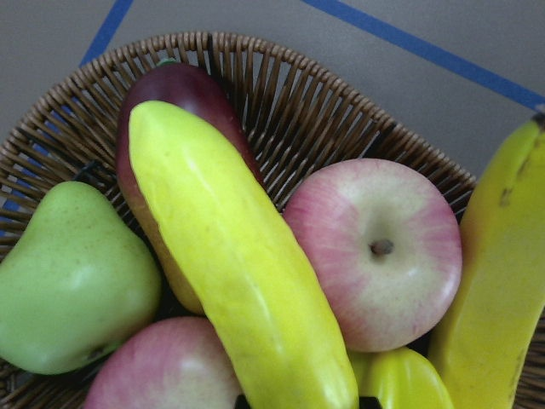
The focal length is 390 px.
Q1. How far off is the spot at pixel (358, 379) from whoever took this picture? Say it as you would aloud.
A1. fifteen centimetres

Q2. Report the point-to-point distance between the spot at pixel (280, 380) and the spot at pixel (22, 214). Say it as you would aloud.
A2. seventeen centimetres

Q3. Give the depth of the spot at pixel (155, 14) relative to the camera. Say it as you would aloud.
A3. twenty-five centimetres

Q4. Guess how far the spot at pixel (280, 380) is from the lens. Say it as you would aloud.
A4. thirteen centimetres

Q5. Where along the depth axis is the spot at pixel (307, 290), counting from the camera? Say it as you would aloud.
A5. thirteen centimetres

